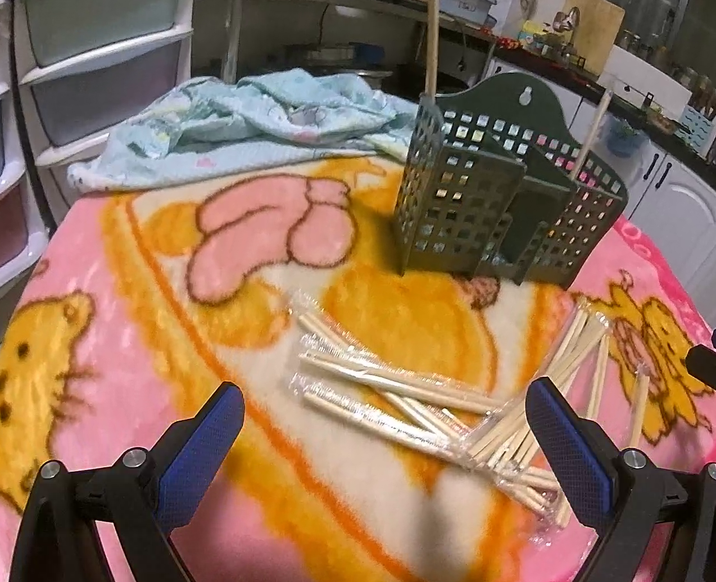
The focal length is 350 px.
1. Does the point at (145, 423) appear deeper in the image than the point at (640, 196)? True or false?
false
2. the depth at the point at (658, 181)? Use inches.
36.7 inches
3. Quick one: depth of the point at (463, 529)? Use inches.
5.5 inches
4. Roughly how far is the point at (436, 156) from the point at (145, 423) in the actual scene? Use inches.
8.9 inches
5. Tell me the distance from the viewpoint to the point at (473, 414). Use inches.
7.4 inches
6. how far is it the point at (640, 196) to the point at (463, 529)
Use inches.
58.5 inches
